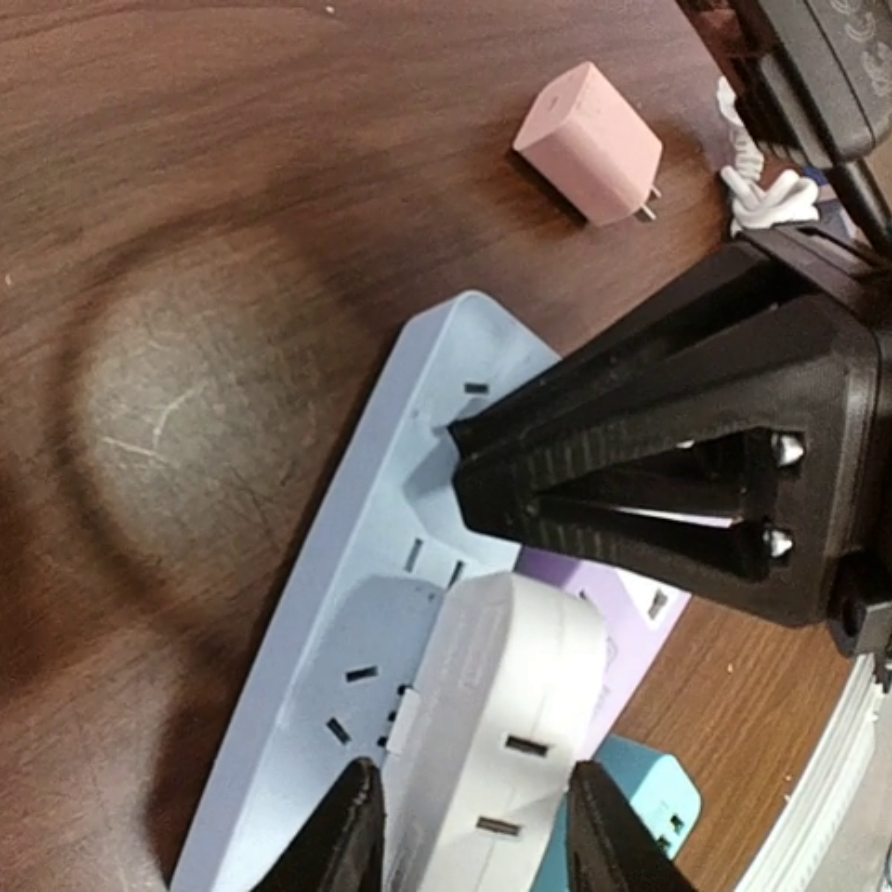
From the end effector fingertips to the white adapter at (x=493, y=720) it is 0.6 in.
